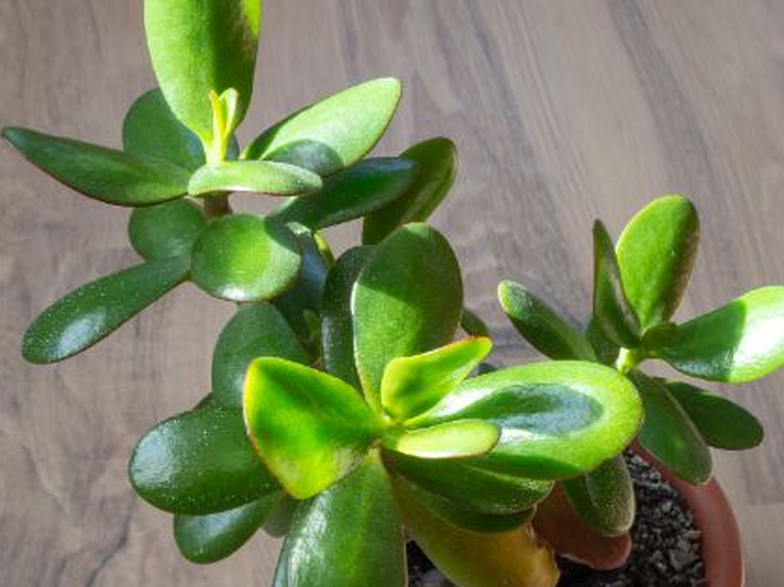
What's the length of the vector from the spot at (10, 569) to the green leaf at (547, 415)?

12.5 inches.

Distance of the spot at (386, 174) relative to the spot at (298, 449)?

3.5 inches.

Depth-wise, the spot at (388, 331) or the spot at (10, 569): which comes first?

The spot at (388, 331).

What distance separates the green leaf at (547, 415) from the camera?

18.0 inches.

